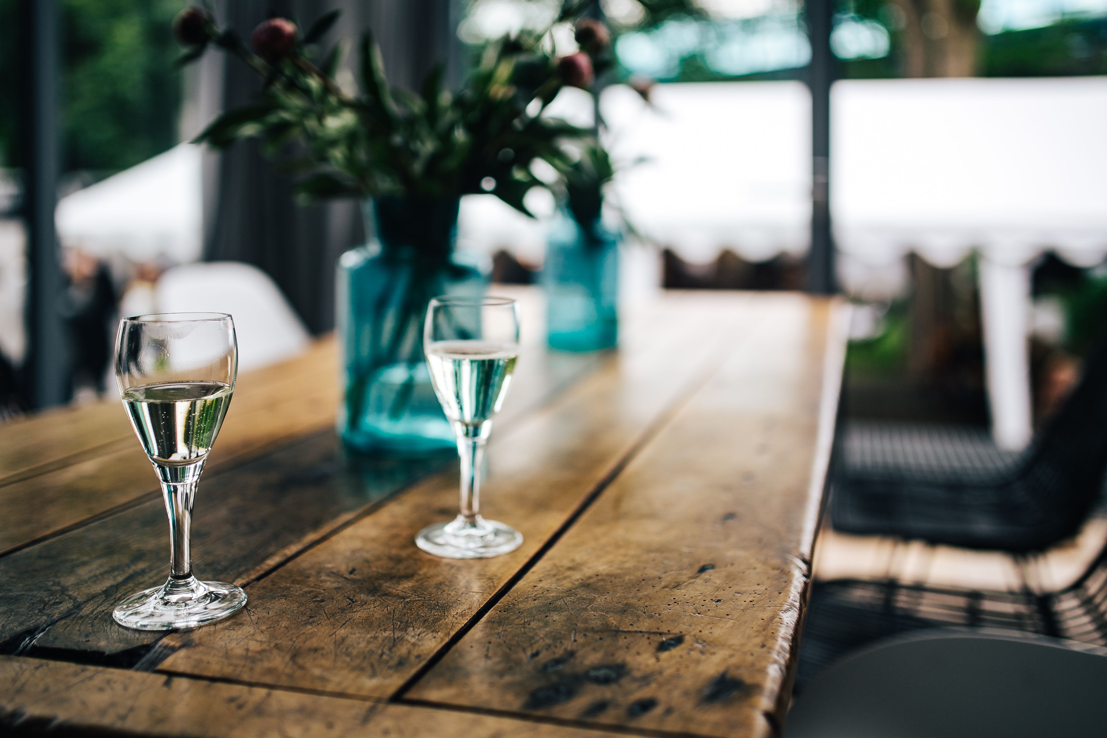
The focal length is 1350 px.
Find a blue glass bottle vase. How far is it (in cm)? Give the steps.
Location: (396, 323)
Endpoints: (381, 451), (414, 199)
Apparent size = √((414 - 381)² + (451 - 199)²) = 254 px
True size ≈ 20.5 cm
Distance = focal length · true size / apparent size = 1350 · 20.5 / 254 = 109.0 cm
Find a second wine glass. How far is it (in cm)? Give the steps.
Location: (471, 409)
Endpoints: (468, 558), (473, 299)
Apparent size = √((473 - 468)² + (558 - 299)²) = 259 px
True size ≈ 16.5 cm
Distance = focal length · true size / apparent size = 1350 · 16.5 / 259 = 86.0 cm
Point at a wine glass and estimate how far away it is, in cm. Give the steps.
Location: (178, 446)
Endpoints: (176, 313), (178, 628)
Apparent size = √((178 - 176)² + (628 - 313)²) = 315 px
True size ≈ 17.4 cm
Distance = focal length · true size / apparent size = 1350 · 17.4 / 315 = 74.6 cm
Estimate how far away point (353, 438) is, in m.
1.101
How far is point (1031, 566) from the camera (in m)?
1.511
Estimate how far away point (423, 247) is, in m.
1.091
